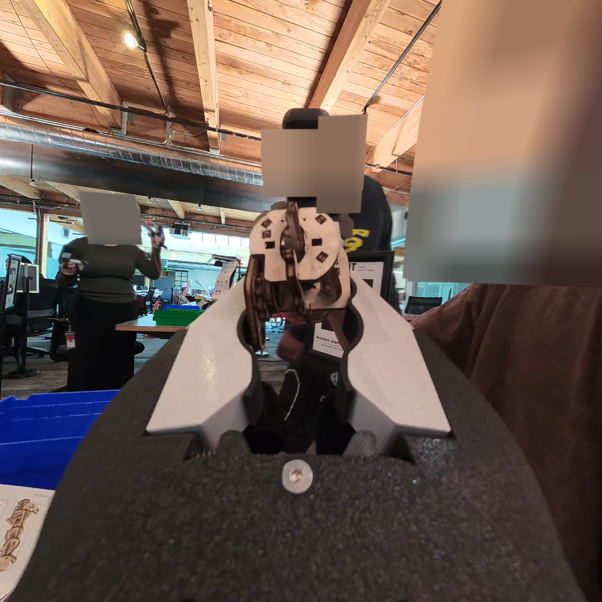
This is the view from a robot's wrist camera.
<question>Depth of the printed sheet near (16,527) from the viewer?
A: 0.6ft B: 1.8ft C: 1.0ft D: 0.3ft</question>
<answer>C</answer>
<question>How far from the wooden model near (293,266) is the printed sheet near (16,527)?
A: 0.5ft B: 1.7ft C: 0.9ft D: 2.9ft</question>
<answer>B</answer>
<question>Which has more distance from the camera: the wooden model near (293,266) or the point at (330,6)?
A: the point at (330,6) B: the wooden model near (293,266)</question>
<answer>A</answer>
